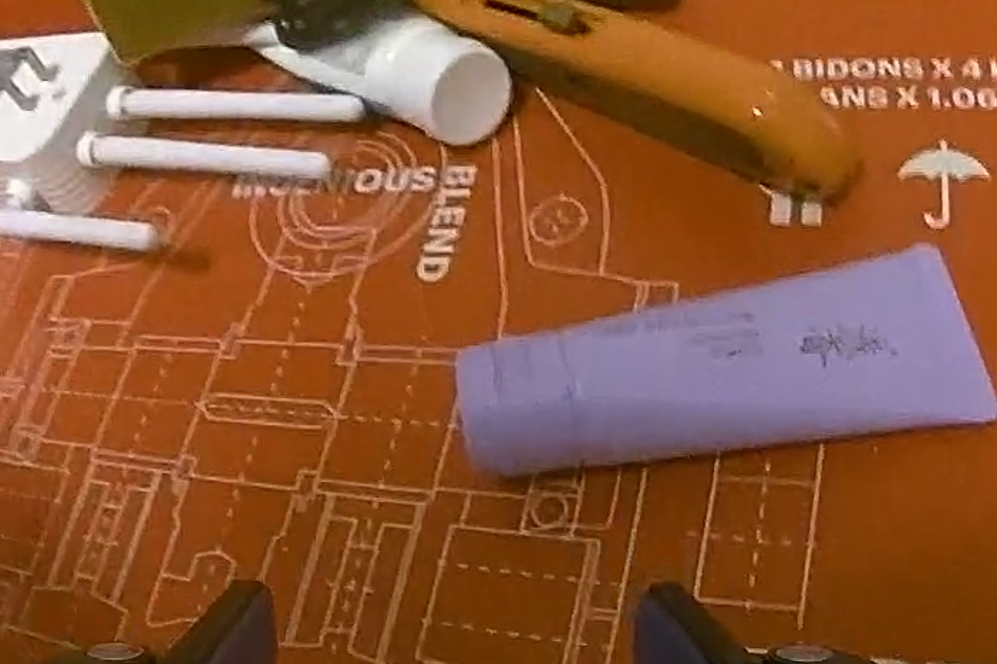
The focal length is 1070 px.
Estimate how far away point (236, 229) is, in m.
0.31
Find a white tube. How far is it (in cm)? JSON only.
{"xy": [431, 80], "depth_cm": 27.0}
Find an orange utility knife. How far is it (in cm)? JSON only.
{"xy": [642, 80], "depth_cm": 24.2}
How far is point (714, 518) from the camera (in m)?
0.21
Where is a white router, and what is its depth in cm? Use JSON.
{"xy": [3, 121], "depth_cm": 32.7}
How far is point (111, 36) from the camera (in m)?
0.32
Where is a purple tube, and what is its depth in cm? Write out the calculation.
Position in the image: (730, 361)
Edge pixels: (716, 295), (733, 449)
Apparent span = sqrt((733 - 716)^2 + (449 - 295)^2) = 155 px
Actual span: about 3.2 cm
Depth = focal length * actual span / apparent span = 1070 * 3.2 / 155 = 22.1 cm
